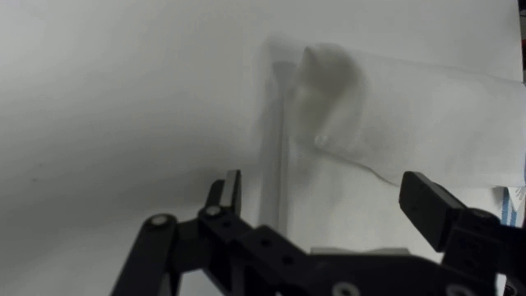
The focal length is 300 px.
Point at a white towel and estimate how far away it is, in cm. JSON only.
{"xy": [402, 115], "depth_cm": 20.3}
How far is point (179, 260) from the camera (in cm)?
11.0
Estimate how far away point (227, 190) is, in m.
0.14
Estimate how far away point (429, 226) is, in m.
0.14
